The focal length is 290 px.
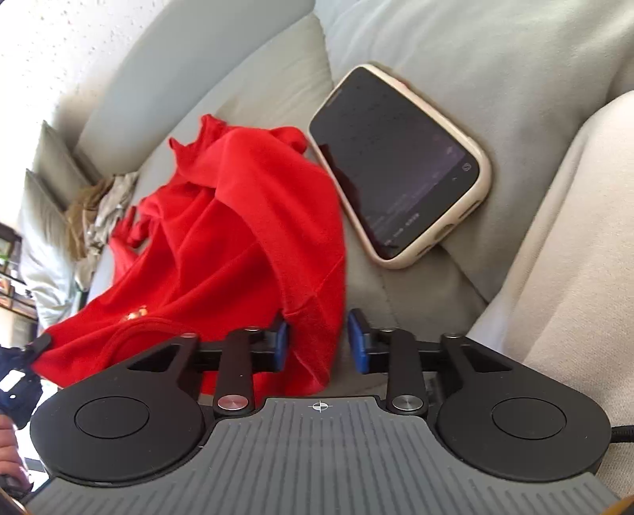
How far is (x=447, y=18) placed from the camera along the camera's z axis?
0.135 meters

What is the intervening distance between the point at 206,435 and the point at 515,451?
0.201ft

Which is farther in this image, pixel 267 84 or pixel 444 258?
pixel 267 84

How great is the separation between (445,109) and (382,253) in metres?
0.091

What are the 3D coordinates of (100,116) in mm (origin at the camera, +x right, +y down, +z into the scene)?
(-654, -397, 615)

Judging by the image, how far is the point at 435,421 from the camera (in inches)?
2.09

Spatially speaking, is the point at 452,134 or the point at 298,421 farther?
the point at 452,134

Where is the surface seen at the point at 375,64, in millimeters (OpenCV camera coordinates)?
(40, -149, 200)

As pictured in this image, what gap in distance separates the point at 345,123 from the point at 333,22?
0.723 feet

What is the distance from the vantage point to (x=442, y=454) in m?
0.042

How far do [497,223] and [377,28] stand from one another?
0.633 feet

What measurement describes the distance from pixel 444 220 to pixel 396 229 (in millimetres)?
28

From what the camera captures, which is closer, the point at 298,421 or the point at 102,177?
the point at 298,421

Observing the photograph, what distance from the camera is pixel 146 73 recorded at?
52.7cm

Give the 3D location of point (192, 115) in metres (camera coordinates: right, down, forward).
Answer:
(-0.290, -0.302, 0.557)

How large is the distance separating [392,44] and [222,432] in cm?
24.4

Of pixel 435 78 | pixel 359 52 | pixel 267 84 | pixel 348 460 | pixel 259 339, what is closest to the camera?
pixel 348 460

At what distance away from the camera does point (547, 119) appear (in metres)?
0.096

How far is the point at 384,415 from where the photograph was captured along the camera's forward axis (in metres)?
0.055

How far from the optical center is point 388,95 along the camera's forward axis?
6.64 inches

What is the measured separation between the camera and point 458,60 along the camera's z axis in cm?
13.2

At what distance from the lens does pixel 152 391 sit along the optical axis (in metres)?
0.056

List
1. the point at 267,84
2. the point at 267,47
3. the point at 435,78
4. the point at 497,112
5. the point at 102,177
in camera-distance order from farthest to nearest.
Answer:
the point at 102,177, the point at 267,47, the point at 267,84, the point at 435,78, the point at 497,112
